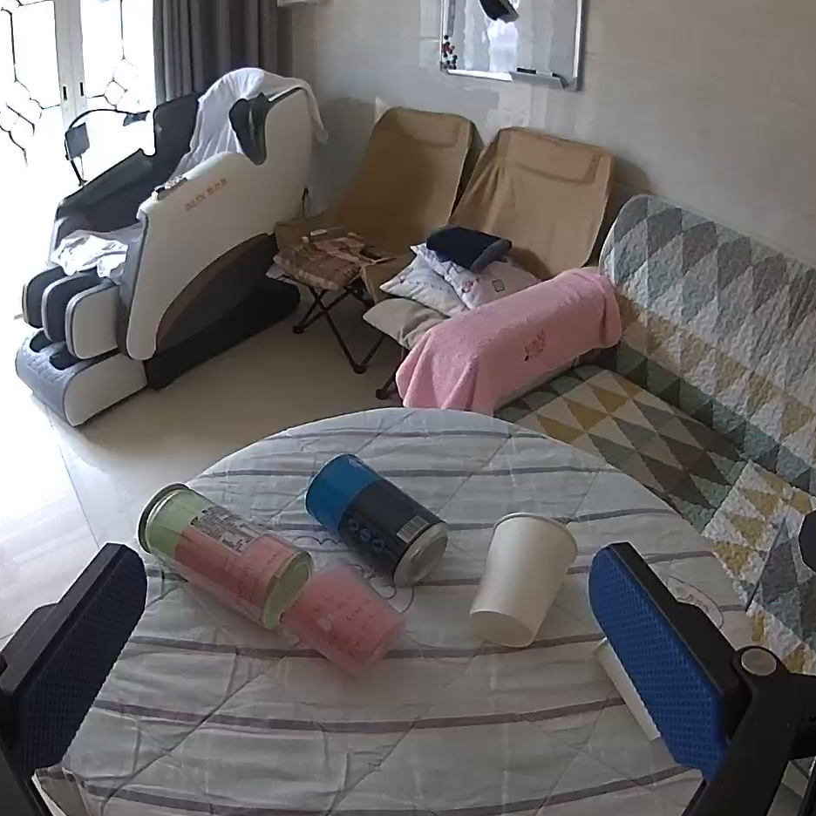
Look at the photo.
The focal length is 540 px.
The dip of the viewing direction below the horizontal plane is 37 degrees.
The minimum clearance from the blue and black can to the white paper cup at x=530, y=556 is 3.4 cm.
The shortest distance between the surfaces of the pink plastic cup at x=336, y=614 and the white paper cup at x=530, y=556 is 5.5 cm.
